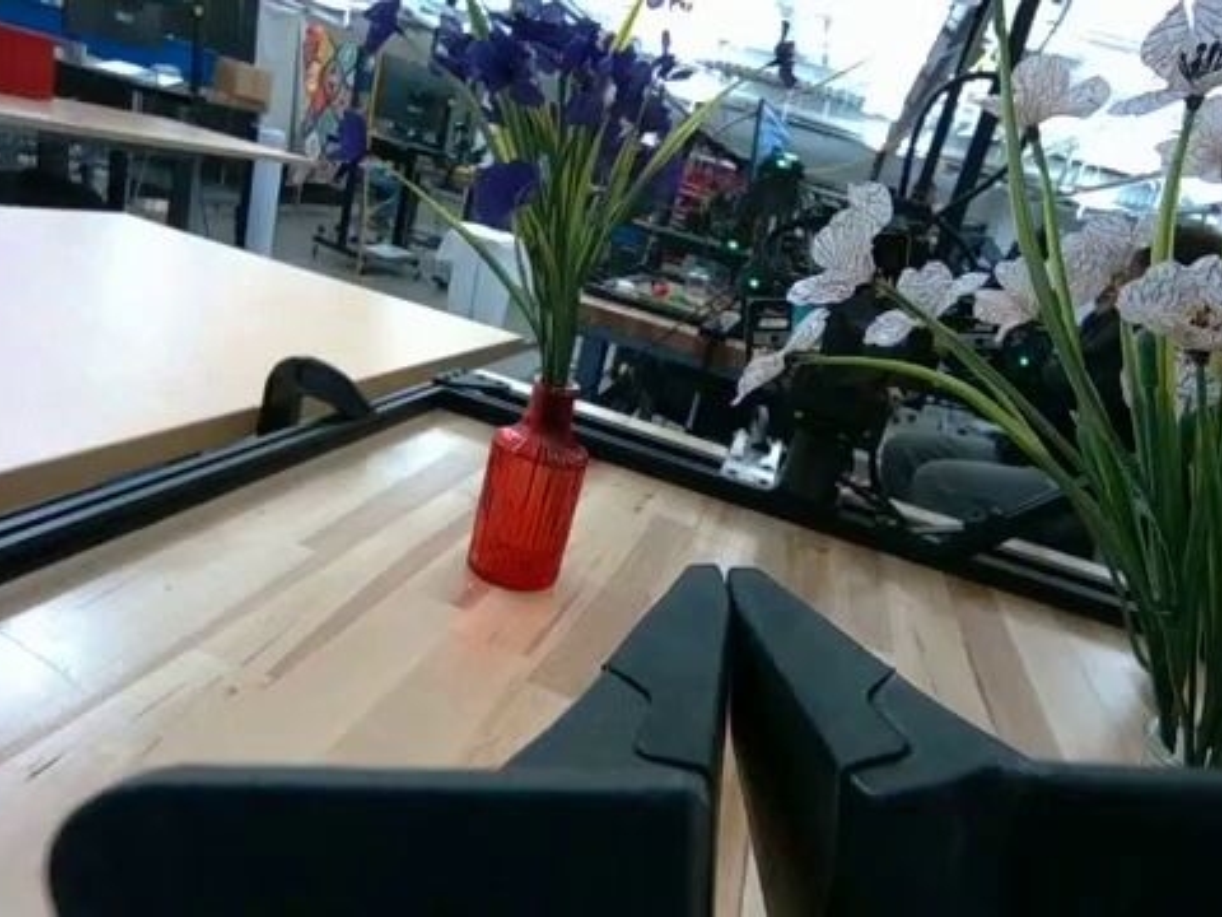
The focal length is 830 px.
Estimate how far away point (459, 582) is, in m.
0.502
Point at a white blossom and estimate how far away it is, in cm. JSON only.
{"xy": [1192, 49], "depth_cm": 19.1}
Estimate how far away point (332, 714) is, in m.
0.362
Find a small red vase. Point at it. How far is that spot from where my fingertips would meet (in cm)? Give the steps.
Where the fingertips would meet: pixel (734, 610), depth ≈ 11.0 cm
Small red vase: pixel (535, 457), depth ≈ 49.2 cm
Ahead = object depth - fingertip depth = 49.2 - 11.0 = 38.2 cm
Right of the fingertips ≈ -8.3 cm
Down from the fingertips ≈ -2.5 cm
Total distance = √(ahead² + right² + down²) = √(38.2² + (-8.3)² + (-2.5)²) = 39.2 cm
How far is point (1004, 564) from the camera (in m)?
0.746
